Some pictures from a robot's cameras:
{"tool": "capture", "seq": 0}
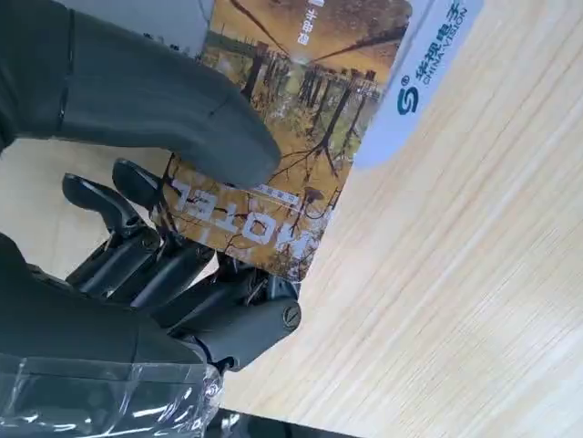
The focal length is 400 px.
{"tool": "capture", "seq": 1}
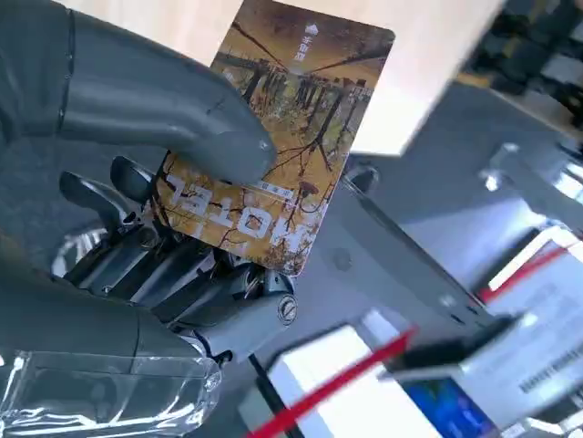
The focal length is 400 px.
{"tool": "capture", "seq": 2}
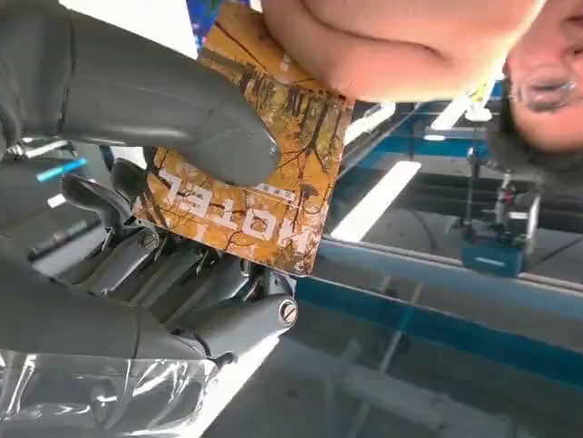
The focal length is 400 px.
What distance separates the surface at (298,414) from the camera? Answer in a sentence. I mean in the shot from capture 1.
The camera's distance to the surface at (298,414) comes out to 114.8cm.
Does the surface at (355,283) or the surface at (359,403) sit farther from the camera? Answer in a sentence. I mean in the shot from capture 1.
Between the surface at (355,283) and the surface at (359,403), the greater distance from the camera belongs to the surface at (359,403).
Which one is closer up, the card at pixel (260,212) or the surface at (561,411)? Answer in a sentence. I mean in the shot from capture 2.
Comparing how far the card at pixel (260,212) and the surface at (561,411) are from the camera, the nearer is the card at pixel (260,212).
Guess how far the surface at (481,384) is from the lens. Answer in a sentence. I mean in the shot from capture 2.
The surface at (481,384) has a depth from the camera of 187.5cm.
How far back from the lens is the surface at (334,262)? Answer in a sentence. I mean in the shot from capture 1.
The picture puts the surface at (334,262) at a depth of 145.9cm.
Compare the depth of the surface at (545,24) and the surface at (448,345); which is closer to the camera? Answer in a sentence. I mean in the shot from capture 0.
Depth-wise, of the surface at (545,24) and the surface at (448,345), the nearer is the surface at (545,24).
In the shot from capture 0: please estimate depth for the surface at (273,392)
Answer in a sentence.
The surface at (273,392) appears at a camera distance of 22.2cm.
